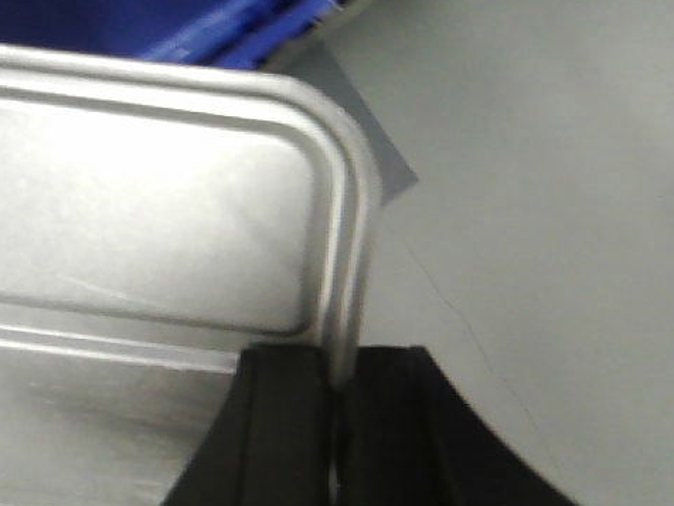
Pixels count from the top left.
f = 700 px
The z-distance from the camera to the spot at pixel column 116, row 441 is 13.8 cm.
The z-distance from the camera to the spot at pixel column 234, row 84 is 11.0 cm.
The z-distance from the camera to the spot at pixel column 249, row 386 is 10.0 cm.
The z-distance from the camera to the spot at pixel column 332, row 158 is 11.3 cm.
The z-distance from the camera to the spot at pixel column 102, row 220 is 11.8 cm.
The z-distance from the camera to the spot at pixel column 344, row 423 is 9.4 cm.
